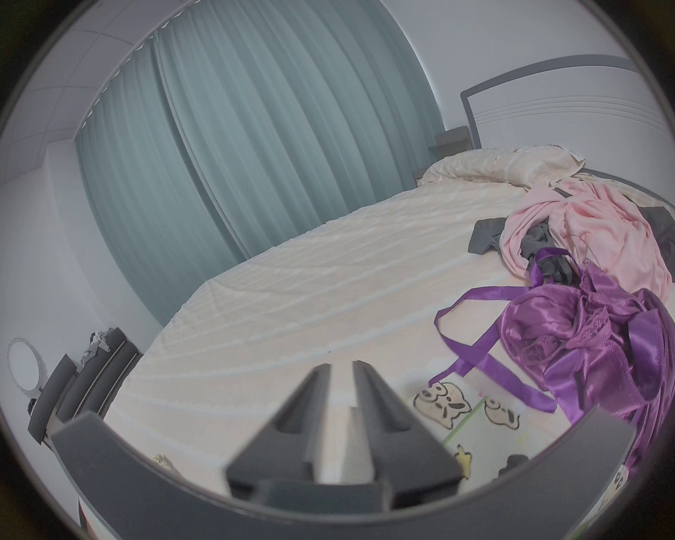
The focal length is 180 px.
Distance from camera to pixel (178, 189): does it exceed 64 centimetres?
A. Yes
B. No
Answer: A
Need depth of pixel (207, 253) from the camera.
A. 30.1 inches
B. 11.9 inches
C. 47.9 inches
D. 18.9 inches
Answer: C
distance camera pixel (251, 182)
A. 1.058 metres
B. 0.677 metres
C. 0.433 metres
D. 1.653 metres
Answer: A
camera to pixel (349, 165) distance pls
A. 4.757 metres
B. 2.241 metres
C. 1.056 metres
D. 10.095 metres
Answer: C
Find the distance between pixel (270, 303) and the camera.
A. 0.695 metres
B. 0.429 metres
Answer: B
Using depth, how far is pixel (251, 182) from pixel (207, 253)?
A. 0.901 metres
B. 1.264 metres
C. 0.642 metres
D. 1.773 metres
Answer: C
